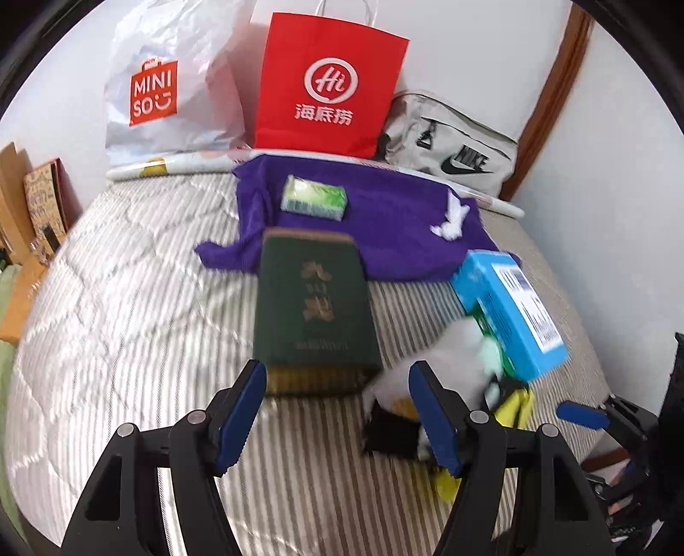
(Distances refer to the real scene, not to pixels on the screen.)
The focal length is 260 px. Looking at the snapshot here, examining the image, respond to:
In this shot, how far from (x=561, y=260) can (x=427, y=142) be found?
19.11 inches

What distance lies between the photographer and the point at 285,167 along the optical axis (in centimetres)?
34.4

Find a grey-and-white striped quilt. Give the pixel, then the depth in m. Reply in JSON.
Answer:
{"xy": [141, 300], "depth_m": 0.200}

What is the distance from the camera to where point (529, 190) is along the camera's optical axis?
0.589 m

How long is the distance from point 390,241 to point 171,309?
260 mm

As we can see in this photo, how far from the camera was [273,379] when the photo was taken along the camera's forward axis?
14.8cm

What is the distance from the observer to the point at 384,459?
0.171m

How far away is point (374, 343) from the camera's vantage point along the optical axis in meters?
0.162

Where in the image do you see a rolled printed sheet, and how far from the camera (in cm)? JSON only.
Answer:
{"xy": [171, 165], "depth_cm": 30.4}

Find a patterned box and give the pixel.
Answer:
(43, 201)

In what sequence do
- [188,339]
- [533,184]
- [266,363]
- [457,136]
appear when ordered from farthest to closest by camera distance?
1. [533,184]
2. [457,136]
3. [188,339]
4. [266,363]

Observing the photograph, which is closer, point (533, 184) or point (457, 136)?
point (457, 136)

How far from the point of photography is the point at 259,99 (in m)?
0.326

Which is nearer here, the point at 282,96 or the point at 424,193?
the point at 282,96

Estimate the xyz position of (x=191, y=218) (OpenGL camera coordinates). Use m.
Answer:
(-0.181, 0.096, -0.278)

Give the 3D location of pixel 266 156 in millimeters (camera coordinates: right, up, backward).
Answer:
(-101, 199, -326)

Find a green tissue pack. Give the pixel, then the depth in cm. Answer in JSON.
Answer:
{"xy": [314, 199], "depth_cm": 29.8}

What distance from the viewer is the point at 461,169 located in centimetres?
44.7

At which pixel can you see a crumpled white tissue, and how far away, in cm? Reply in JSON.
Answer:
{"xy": [449, 220], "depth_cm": 36.5}

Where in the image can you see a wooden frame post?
(552, 90)

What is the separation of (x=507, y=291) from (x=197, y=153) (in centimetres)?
45.6

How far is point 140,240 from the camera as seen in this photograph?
24.0 centimetres

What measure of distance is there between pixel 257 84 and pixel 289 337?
438 millimetres
